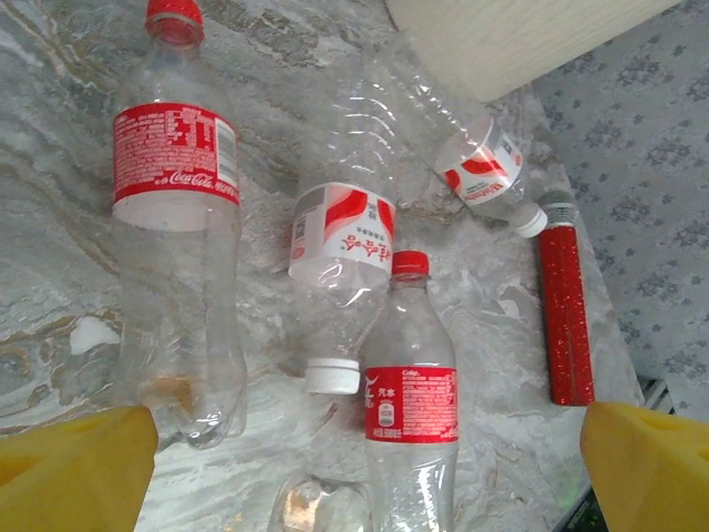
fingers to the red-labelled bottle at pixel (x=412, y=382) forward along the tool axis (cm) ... 14.2
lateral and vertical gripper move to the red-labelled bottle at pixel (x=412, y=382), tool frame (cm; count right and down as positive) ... +2.9, +10.8
